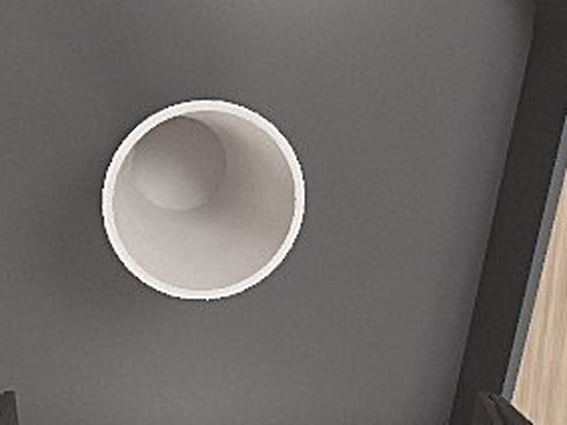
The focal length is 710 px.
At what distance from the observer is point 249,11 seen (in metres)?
0.303

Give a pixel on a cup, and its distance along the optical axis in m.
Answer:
(203, 199), 0.312 m

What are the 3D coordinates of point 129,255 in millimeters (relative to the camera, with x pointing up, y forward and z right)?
(-14, 231, -50)

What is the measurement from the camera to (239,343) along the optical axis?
13.27 inches

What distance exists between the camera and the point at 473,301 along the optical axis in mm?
364

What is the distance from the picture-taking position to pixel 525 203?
331 mm

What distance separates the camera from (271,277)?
333 millimetres

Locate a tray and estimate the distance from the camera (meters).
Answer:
[5, 121], 0.288 meters

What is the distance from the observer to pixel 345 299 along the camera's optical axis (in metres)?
0.346

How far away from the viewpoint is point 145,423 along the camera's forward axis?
0.335m

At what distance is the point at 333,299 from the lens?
0.344 metres
